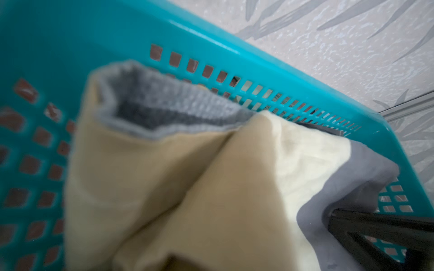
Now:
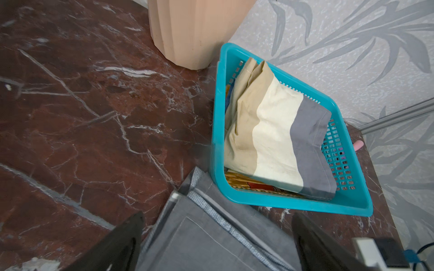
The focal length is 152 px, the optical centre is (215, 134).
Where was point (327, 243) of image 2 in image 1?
on the gripper
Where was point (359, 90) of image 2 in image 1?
[380, 70]
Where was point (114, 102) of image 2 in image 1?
out of view
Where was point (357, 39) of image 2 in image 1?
out of view
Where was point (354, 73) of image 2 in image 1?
[379, 43]
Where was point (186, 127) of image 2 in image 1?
out of view
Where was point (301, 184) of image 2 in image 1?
out of view
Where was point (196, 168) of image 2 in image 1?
out of view
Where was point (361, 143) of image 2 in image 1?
hidden
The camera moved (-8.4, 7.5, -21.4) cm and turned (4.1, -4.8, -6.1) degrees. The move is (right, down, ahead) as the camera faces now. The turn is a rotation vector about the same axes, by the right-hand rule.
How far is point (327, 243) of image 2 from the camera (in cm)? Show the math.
Match in image 1: it moves with the camera, so can't triangulate
Depth: about 6.7 cm
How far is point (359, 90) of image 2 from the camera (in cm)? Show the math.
Match in image 1: (380, 70)
Lens distortion: small
Without the rotation = (380, 70) rotated by (-4.1, 4.8, 6.1) degrees = (412, 96)
Parallax in x = 412 - 359 = 53 px
Pixels from centre = 412 - 215 = 197 px
Depth = (focal length * move right - pixels from centre * move ahead) / parallax = (152 * (-8.4) - 197 * (-21.4)) / 53 = (-1276.8 - (-4215.8)) / 53 = 2939 / 53 = 55.5 cm
